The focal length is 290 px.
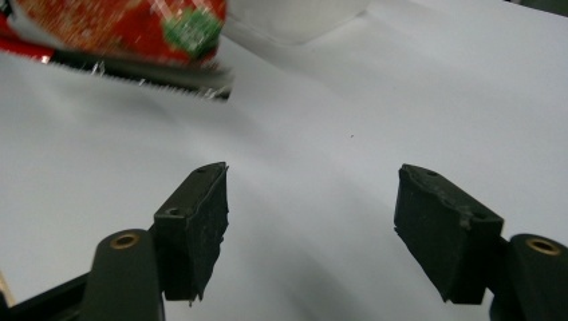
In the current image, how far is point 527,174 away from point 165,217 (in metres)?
0.20

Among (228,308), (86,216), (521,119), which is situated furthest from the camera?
(521,119)

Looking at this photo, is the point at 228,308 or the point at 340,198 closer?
the point at 228,308

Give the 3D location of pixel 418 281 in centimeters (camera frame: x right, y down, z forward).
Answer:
(6.2, 5.6, 13.3)

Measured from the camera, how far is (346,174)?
17.3cm

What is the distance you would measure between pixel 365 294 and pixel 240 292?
0.06 meters

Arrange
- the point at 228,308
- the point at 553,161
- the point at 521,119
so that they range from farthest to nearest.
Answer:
1. the point at 521,119
2. the point at 553,161
3. the point at 228,308

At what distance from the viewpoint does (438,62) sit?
0.838ft

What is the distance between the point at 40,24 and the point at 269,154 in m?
0.14

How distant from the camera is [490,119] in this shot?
0.679 feet

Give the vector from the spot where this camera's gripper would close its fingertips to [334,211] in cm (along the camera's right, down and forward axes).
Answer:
(1.8, 2.1, 4.5)

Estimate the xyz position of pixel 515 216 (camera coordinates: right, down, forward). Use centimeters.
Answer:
(12.5, 3.0, 15.5)

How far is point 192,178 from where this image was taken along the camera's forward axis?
8.9 cm

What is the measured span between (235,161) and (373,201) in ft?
0.28

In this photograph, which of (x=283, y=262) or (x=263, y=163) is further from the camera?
(x=263, y=163)

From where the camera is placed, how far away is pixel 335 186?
0.550 ft

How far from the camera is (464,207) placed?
0.07 metres

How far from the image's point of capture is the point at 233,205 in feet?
0.52

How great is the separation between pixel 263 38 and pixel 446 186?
23.8 cm

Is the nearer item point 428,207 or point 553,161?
point 428,207

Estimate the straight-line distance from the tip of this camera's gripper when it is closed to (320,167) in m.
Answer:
0.07

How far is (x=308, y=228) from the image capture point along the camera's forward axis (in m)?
0.15

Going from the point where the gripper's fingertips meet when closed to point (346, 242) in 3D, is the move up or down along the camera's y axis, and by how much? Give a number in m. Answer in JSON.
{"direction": "down", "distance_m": 0.035}

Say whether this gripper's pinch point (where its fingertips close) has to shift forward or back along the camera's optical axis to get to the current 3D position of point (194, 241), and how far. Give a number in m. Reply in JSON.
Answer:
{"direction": "back", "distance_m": 0.042}

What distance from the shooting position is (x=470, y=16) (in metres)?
0.32

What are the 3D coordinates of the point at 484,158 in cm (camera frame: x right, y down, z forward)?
(12.6, -0.1, 18.2)

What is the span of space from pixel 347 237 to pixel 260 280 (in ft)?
0.16
